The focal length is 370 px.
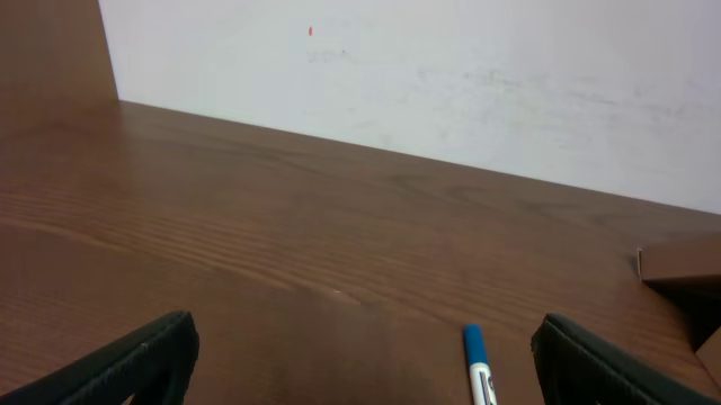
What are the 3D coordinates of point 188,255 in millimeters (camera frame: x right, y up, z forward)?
(-168, -51, 350)

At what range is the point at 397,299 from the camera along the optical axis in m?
0.336

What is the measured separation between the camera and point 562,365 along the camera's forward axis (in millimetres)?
83

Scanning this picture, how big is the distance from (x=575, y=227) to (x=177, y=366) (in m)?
0.521

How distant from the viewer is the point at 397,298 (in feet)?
1.101

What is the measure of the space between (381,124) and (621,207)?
39.7 cm

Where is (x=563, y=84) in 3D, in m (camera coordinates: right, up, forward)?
(0.293, 0.174, 0.532)

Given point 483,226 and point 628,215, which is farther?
point 628,215

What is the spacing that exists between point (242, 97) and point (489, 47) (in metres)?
0.409

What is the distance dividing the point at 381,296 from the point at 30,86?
0.602 m

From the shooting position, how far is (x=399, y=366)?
276 mm

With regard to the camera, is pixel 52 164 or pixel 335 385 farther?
pixel 52 164

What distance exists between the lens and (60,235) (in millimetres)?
351

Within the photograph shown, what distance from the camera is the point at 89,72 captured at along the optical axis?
61.1cm

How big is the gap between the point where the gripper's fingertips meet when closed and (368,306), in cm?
23.5

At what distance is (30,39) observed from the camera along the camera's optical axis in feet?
1.708

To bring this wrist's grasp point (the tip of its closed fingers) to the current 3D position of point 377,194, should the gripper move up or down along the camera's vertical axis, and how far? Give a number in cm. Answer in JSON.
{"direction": "up", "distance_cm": 4.6}

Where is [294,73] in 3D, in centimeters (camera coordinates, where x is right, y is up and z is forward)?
(-11.3, 21.2, 59.7)

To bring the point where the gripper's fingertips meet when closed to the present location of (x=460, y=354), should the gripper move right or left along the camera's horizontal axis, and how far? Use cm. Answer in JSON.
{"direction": "right", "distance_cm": 7.8}

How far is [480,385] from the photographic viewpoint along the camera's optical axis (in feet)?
0.838

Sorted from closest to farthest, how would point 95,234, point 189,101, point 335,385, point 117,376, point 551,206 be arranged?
1. point 117,376
2. point 335,385
3. point 95,234
4. point 551,206
5. point 189,101

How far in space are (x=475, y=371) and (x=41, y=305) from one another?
0.335 meters

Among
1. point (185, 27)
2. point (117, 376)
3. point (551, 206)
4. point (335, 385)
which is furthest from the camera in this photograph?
point (185, 27)

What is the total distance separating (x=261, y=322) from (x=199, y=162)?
0.309 meters

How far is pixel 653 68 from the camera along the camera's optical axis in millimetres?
502

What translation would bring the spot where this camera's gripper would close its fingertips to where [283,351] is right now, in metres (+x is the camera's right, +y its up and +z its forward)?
(-0.059, -0.078, 0.178)

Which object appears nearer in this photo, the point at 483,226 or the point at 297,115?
the point at 483,226
